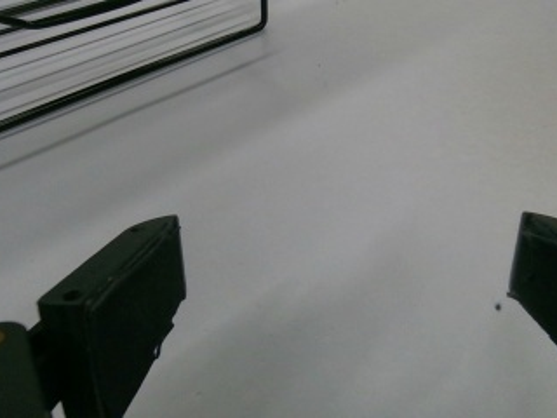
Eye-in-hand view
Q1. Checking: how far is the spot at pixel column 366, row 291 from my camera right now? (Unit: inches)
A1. Roughly 5.4 in.

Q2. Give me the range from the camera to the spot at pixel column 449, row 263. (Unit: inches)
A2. Roughly 5.6 in.

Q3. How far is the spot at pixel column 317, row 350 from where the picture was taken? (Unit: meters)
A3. Roughly 0.126 m.

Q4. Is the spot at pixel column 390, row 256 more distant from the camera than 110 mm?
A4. Yes.

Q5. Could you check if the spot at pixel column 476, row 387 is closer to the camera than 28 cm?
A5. Yes.

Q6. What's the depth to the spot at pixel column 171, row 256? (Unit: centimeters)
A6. Roughly 8.8 cm.

